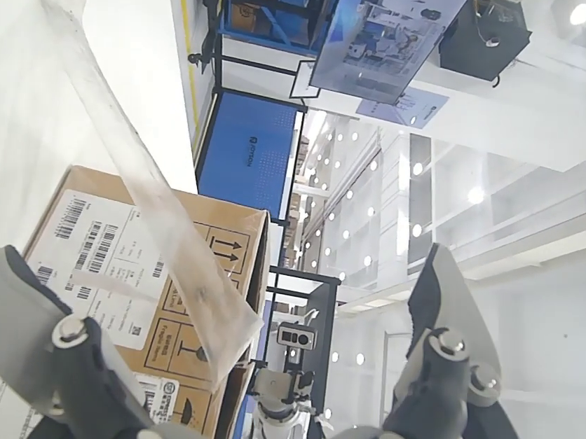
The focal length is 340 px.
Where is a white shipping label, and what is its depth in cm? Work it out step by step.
Position in the image: (95, 244)
Edge pixels: (43, 231), (161, 295)
Span in pixels = sqrt((161 - 43)**2 + (295 - 231)**2) = 134 px
True span ~ 9.9 cm
Depth = focal length * true span / span in pixels = 340 * 9.9 / 134 = 25.1 cm
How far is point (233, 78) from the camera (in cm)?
379.4
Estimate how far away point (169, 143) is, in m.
0.520
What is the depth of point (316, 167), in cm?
645.7
